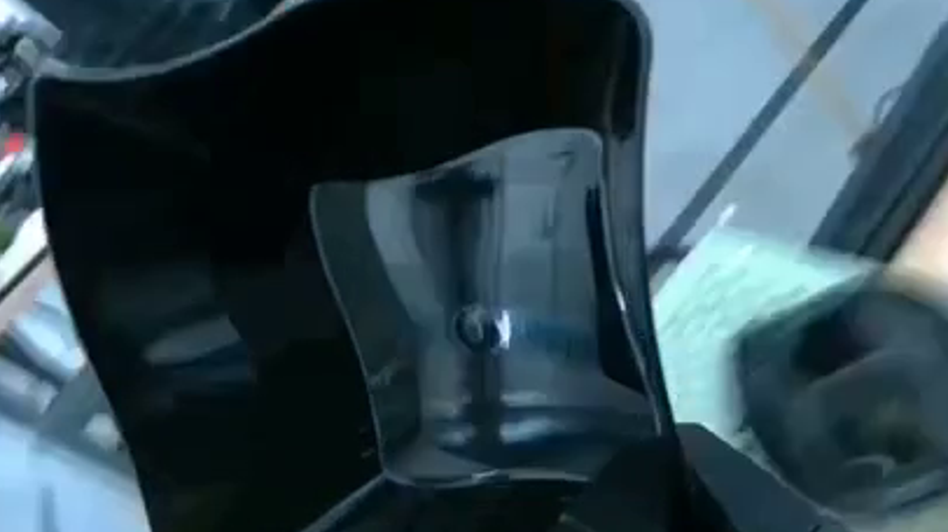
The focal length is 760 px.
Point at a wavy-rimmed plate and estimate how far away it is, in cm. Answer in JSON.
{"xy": [876, 393], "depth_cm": 24.4}
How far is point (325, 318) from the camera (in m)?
0.152
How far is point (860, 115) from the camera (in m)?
1.903
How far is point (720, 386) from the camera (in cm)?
31.3
